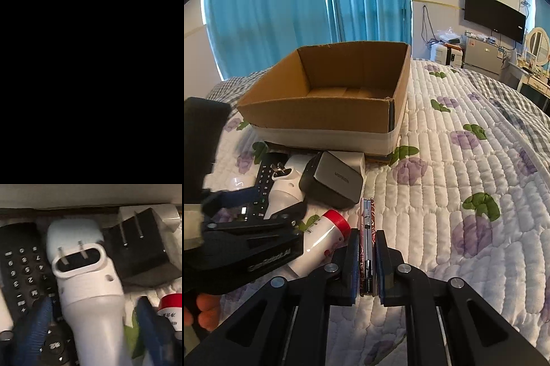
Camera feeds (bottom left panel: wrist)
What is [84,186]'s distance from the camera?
120mm

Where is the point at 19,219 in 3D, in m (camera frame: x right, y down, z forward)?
(-0.069, -0.051, 0.164)

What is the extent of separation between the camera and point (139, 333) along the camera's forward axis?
134mm

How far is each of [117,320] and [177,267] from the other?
0.181 ft

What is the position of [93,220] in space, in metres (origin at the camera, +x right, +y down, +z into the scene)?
(0.002, -0.046, 0.157)

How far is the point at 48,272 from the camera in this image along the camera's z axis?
0.468 ft

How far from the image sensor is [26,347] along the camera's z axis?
75 millimetres

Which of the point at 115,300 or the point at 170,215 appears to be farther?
the point at 170,215

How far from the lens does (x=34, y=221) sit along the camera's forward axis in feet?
0.54

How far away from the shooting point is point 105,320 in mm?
107

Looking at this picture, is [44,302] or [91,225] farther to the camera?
[91,225]

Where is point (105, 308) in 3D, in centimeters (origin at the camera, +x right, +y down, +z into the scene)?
(0.9, 2.0, 10.8)

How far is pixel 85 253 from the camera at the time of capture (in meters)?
0.12

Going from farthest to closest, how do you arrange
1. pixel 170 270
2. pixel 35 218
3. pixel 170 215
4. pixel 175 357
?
pixel 35 218 > pixel 170 215 > pixel 170 270 > pixel 175 357

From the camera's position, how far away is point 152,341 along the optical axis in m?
0.09

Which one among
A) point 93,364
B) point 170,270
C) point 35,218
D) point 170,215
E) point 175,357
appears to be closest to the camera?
point 175,357

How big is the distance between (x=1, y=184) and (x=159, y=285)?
5.77 inches

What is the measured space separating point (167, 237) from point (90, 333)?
3.19 inches

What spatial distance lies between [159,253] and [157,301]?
0.06 metres

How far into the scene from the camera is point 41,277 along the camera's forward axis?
138 mm

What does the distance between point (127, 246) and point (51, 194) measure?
6.7 centimetres

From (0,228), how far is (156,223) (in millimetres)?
129

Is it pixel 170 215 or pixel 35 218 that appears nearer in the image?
pixel 170 215
